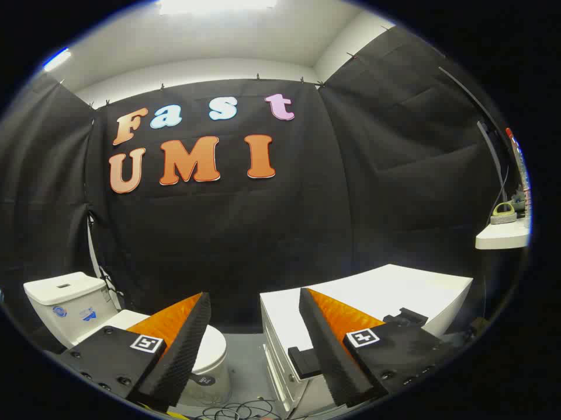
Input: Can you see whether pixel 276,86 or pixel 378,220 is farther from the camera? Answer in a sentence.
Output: Pixel 276,86 sits farther back.
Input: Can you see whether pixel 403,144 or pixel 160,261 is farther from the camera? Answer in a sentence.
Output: Pixel 160,261 sits farther back.
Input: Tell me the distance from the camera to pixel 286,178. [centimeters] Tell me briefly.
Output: Close to 119.6 centimetres.
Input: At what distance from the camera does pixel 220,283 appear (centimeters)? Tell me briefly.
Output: Depth: 112.6 centimetres.
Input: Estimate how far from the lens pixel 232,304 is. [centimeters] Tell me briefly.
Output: Estimated at 114.8 centimetres.
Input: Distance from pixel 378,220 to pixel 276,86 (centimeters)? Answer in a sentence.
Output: It's about 141.3 centimetres.
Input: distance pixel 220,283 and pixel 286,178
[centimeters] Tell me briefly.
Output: Best guess: 89.6 centimetres.
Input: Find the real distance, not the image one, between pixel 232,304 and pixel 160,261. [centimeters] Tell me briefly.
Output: Roughly 60.4 centimetres in a straight line.
